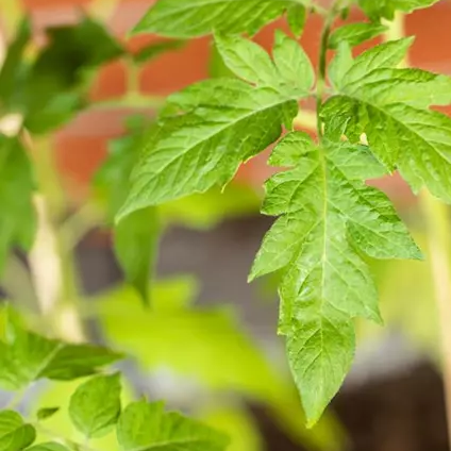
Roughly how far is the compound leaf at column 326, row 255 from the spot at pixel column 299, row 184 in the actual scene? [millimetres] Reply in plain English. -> I'd say 22 mm.
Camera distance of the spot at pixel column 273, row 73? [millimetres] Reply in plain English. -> About 446 mm from the camera.
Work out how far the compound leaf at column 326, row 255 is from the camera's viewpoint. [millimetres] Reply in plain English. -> It's 416 mm away.
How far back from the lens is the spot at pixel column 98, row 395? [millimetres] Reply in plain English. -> 477 mm from the camera.
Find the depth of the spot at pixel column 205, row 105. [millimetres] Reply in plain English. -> 440 mm or so.
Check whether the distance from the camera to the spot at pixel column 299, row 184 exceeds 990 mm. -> No
